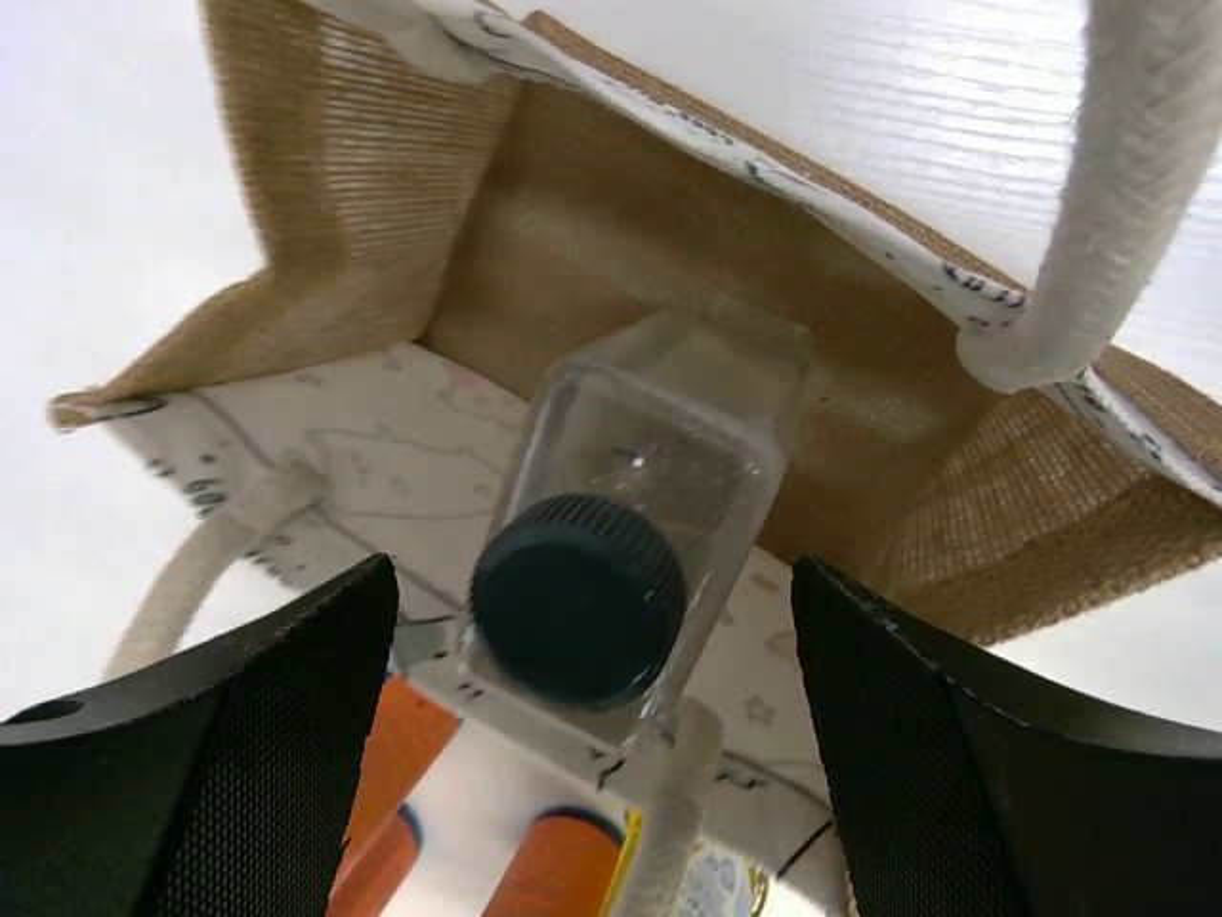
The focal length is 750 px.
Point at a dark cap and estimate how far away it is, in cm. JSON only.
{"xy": [579, 591], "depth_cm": 11.7}
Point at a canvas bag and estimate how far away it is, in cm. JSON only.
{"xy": [493, 224], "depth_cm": 28.4}
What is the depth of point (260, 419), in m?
0.199
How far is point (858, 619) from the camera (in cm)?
11.1
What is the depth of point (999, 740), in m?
0.071
